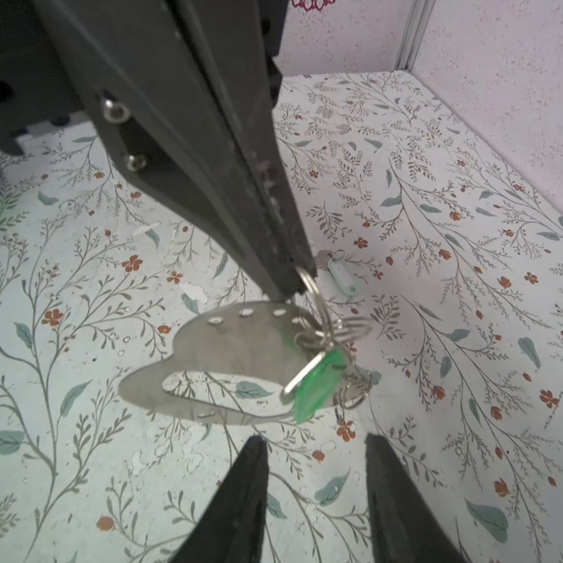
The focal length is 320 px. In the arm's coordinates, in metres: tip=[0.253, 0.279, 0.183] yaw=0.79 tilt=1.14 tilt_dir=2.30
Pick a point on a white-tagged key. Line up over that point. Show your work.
White-tagged key: pixel (341, 276)
Spot straight below the gripper: (284, 504)
Offset right in the picture ≈ 0.050 m
Offset up in the picture ≈ 0.191 m
Picture right, in the arm's axes = (cos(yaw), sin(yaw)) = (cos(0.79), sin(0.79)) = (0.704, 0.710)
Picture up, in the arm's axes = (-sin(yaw), cos(yaw)) = (-0.710, 0.704)
Move = offset right * picture right + offset up * picture up = 0.050 * (0.704, 0.710) + 0.191 * (-0.710, 0.704) = (-0.100, 0.170) m
Target = tip + move = (0.253, 0.279) + (-0.100, 0.170) = (0.153, 0.449) m
Length of the move = sqrt((-0.100)^2 + 0.170^2) = 0.197 m
Lined up before the move (within 0.02 m)? 0.197 >= 0.02, so no
